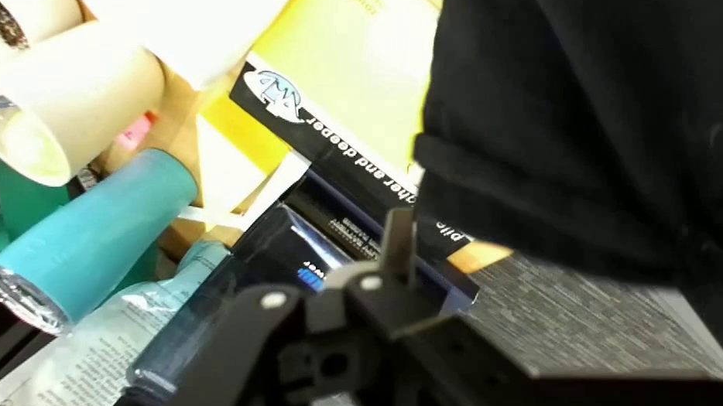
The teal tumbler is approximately 83 millimetres in width.
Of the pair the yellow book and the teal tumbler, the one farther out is the teal tumbler.
